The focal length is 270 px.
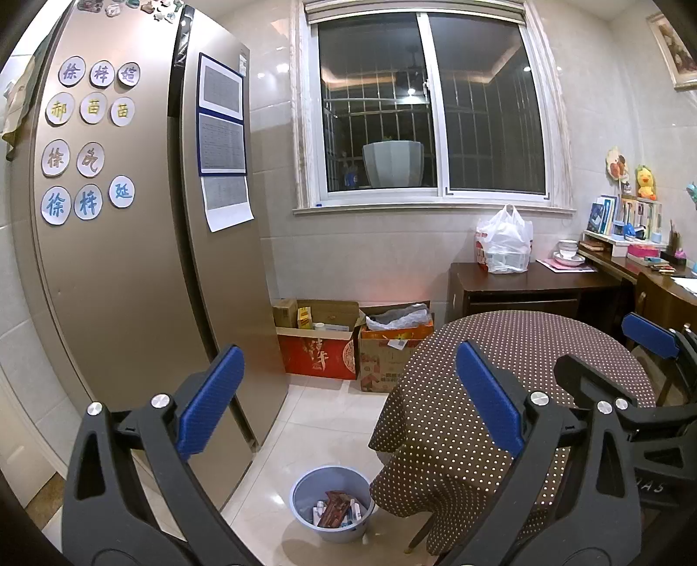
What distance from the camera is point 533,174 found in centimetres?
120.7

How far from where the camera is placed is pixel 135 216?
1.505 feet

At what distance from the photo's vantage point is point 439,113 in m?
1.215

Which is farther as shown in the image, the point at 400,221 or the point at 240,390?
the point at 400,221

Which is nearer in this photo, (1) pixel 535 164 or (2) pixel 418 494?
(2) pixel 418 494

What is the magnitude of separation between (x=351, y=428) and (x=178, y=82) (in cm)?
149.1

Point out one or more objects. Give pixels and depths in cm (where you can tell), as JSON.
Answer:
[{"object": "white plastic bag", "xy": [505, 244], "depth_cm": 106.4}, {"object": "brown dotted cloth", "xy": [533, 355], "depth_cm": 43.7}, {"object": "dark wooden desk", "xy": [536, 288], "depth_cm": 90.1}, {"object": "blue plastic bin", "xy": [333, 501]}, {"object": "tall gold fridge", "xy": [131, 261], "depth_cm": 45.3}]

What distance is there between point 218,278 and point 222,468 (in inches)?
27.01

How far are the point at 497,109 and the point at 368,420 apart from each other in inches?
69.59

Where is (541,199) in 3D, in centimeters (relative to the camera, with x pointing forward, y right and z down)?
(121.0, 108.8, -38.9)

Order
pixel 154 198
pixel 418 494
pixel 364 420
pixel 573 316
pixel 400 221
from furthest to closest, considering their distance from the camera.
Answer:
pixel 400 221 > pixel 364 420 > pixel 573 316 > pixel 154 198 > pixel 418 494

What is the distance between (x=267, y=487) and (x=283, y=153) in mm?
1606

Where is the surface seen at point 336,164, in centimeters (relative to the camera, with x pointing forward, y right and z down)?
(148.0, -7.9, -59.9)

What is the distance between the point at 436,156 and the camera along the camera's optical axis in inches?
51.30

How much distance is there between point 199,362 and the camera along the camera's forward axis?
67.4 cm

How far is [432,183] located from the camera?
1405mm

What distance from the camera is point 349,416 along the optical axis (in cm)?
115.7

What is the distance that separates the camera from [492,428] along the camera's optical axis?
0.075 m
